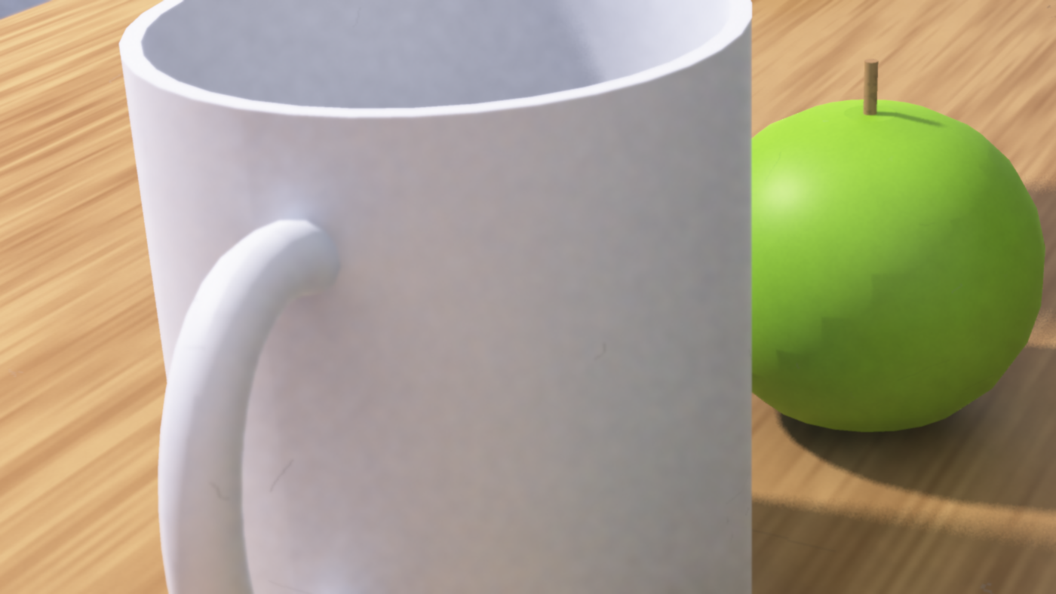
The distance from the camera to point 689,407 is 267 mm.
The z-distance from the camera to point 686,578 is 278 mm.
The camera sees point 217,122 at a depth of 243 mm.
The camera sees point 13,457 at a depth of 373 mm.
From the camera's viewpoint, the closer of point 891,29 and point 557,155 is point 557,155.
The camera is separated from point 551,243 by 243 mm.
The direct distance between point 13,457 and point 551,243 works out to 171 mm.
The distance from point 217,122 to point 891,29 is 409 mm.
